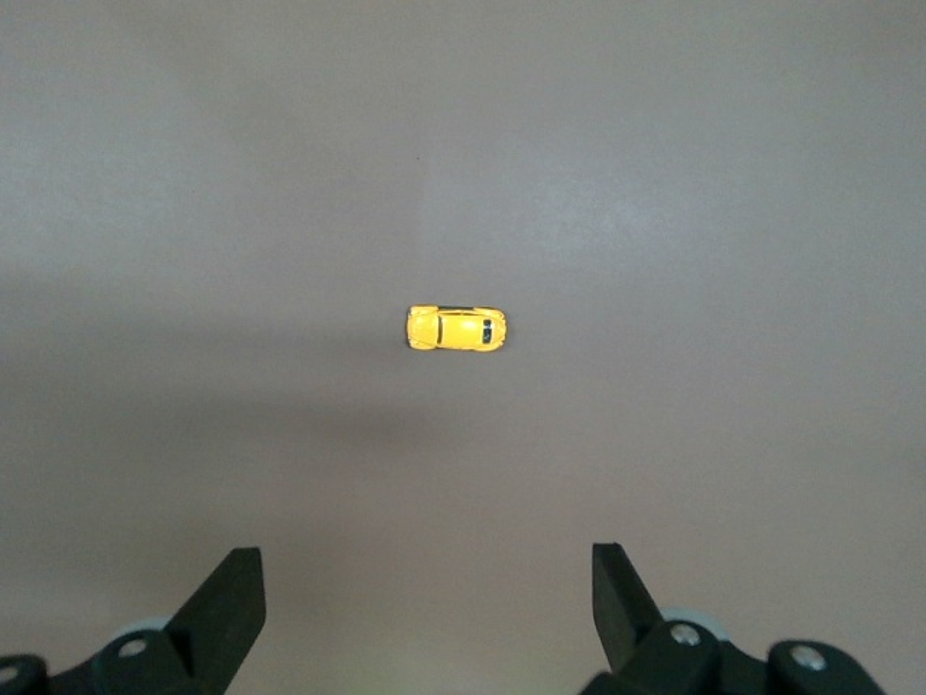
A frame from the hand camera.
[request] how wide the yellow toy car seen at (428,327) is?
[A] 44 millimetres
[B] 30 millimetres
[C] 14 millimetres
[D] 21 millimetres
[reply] [A]
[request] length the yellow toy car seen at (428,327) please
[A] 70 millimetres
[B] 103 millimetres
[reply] [B]
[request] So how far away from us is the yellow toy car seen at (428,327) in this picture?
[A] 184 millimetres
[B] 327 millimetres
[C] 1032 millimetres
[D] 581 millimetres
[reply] [D]
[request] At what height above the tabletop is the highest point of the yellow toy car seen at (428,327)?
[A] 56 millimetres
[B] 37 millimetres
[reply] [B]
